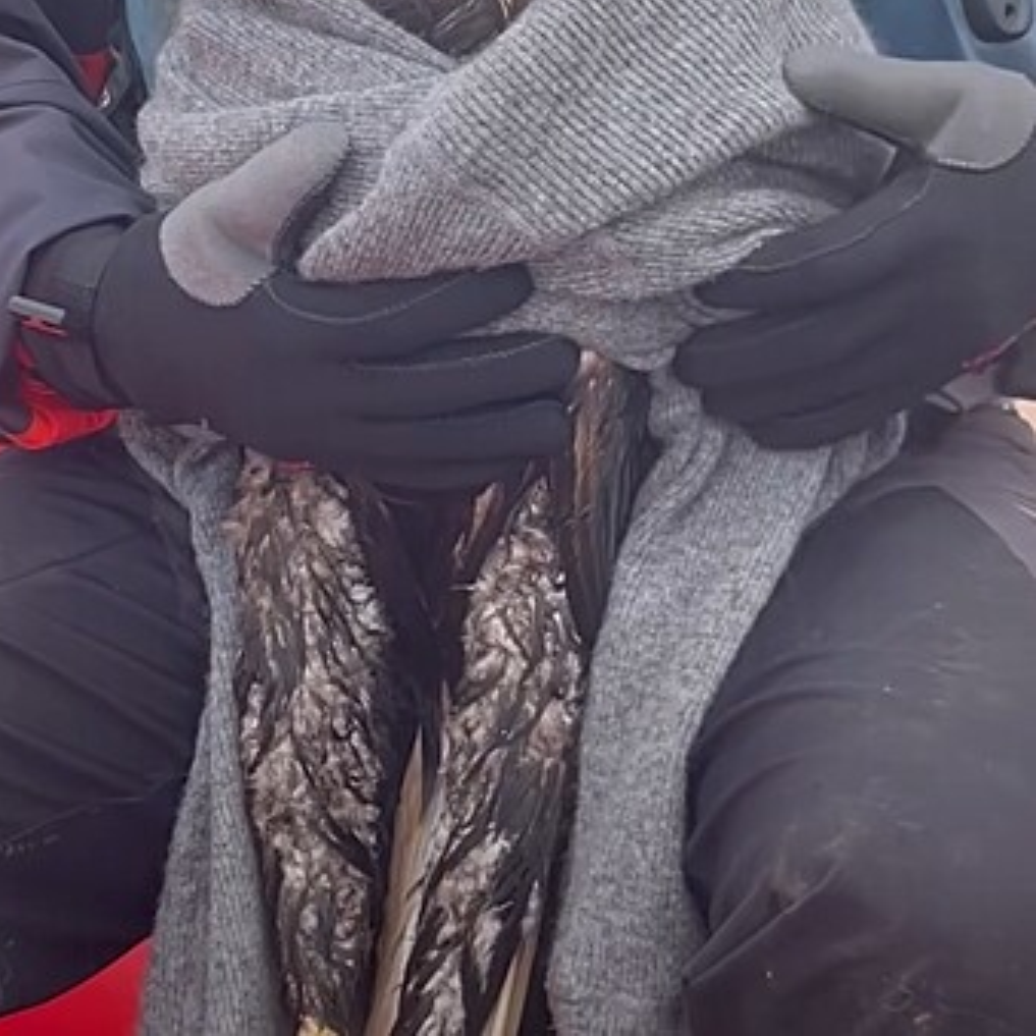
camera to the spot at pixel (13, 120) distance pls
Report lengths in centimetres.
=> 165.0 centimetres
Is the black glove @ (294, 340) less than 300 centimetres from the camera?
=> yes
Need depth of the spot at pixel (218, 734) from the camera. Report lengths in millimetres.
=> 1535 millimetres
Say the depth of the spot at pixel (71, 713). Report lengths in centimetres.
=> 156.6 centimetres
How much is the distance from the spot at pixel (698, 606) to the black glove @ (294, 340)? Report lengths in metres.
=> 0.162 metres
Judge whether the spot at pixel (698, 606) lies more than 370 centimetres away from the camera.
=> no
